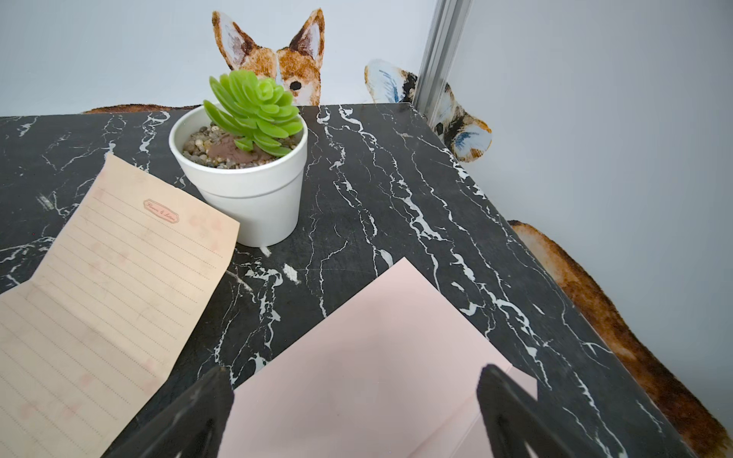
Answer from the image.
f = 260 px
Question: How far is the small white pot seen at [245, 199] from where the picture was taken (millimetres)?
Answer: Seen from the camera, the small white pot seen at [245, 199] lies at a depth of 171 mm.

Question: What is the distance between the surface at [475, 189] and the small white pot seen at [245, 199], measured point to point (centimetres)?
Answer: distance from the surface at [475, 189] to the small white pot seen at [245, 199] is roughly 26.3 cm

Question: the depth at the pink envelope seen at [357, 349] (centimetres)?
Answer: The pink envelope seen at [357, 349] lies at roughly 18.2 cm from the camera.

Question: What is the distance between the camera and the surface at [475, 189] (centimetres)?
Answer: Along the camera's viewing axis, the surface at [475, 189] is 31.3 cm out.

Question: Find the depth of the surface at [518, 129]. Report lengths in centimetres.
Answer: The estimated depth of the surface at [518, 129] from the camera is 32.4 cm.

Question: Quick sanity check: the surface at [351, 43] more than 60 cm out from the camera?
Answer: No.

